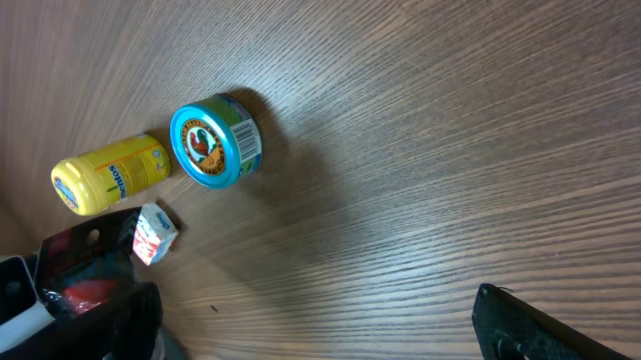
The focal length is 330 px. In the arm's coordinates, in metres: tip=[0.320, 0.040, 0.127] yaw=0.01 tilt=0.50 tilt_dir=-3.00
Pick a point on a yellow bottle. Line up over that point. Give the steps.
Yellow bottle: at (101, 176)
Spot straight below the gripper: (424, 144)
Offset right in the picture ~ -0.257 m
Offset up in the picture ~ -0.058 m
Picture right, in the arm's axes = (cos(yaw), sin(yaw)) = (cos(0.01), sin(0.01)) = (1.000, 0.010)
Picture up, in the arm's axes = (-sin(yaw), cos(yaw)) = (-0.010, 1.000)
Move = offset right * picture right + offset up * picture up = -0.257 * (1.000, 0.010) + (-0.058) * (-0.010, 1.000) = (-0.256, -0.061) m
Goal = tip + move = (0.320, 0.040) + (-0.256, -0.061) = (0.064, -0.021) m
Distance to move = sqrt((-0.256)**2 + (-0.061)**2) = 0.263 m
Lined up before the move (within 0.02 m)? 0.263 >= 0.02, so no
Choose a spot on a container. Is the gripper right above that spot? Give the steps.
Container: at (216, 144)
Spot straight below the gripper: (424, 144)
Offset right in the picture ~ -0.148 m
Offset up in the picture ~ -0.020 m
Picture right, in the arm's axes = (cos(yaw), sin(yaw)) = (cos(0.01), sin(0.01)) = (1.000, 0.010)
Picture up, in the arm's axes = (-sin(yaw), cos(yaw)) = (-0.010, 1.000)
Move = offset right * picture right + offset up * picture up = -0.148 * (1.000, 0.010) + (-0.020) * (-0.010, 1.000) = (-0.148, -0.021) m
Goal = tip + move = (0.320, 0.040) + (-0.148, -0.021) = (0.172, 0.019) m
Distance to move = sqrt((-0.148)**2 + (-0.021)**2) = 0.149 m
Lined up (within 0.02 m)? 0.149 >= 0.02, so no
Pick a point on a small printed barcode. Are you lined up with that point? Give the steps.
Small printed barcode: at (243, 129)
Spot straight below the gripper: (424, 144)
Offset right in the picture ~ -0.132 m
Offset up in the picture ~ -0.009 m (as if seen from straight overhead; perspective puts the point's pixel above the landing spot)
Picture right, in the arm's axes = (cos(yaw), sin(yaw)) = (cos(0.01), sin(0.01)) = (1.000, 0.010)
Picture up, in the arm's axes = (-sin(yaw), cos(yaw)) = (-0.010, 1.000)
Move = offset right * picture right + offset up * picture up = -0.132 * (1.000, 0.010) + (-0.009) * (-0.010, 1.000) = (-0.132, -0.010) m
Goal = tip + move = (0.320, 0.040) + (-0.132, -0.010) = (0.188, 0.030) m
Distance to move = sqrt((-0.132)**2 + (-0.010)**2) = 0.132 m
Lined up (within 0.02 m)? 0.132 >= 0.02, so no
